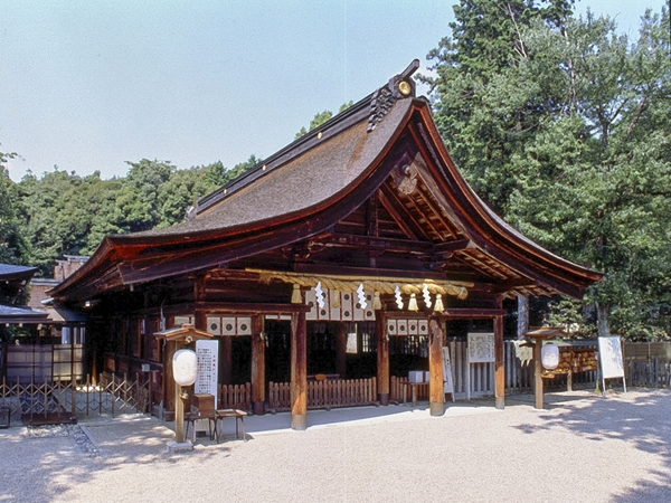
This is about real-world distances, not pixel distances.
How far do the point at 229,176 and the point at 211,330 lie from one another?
4242 cm

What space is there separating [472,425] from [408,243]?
4.01 m

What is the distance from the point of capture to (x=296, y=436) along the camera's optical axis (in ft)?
34.6

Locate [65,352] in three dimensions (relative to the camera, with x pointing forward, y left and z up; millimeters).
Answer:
(18266, 8446, -3165)

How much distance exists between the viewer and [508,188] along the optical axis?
81.3ft

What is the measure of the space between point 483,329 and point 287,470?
56.3 ft

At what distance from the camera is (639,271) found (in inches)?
753

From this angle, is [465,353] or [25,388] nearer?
[25,388]

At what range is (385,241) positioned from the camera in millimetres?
12461

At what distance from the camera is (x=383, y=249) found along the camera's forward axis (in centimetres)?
1255

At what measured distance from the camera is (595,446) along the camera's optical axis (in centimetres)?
983

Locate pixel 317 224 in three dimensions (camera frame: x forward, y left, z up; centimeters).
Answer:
(1074, 34, 50)

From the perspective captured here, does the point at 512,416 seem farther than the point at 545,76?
No

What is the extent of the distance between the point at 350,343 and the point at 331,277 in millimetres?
5924

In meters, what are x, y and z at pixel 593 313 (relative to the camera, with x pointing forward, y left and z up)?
(23.62, -10.43, -2.51)

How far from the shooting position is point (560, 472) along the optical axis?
8148mm

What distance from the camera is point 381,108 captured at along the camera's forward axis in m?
12.8

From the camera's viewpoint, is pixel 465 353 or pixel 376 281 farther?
pixel 465 353

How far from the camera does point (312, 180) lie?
12867 millimetres

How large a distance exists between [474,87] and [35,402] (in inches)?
809

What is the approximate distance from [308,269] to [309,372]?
6.89m

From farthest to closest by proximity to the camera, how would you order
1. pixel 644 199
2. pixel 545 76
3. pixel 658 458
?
pixel 545 76, pixel 644 199, pixel 658 458

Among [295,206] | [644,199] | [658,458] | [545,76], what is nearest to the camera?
[658,458]
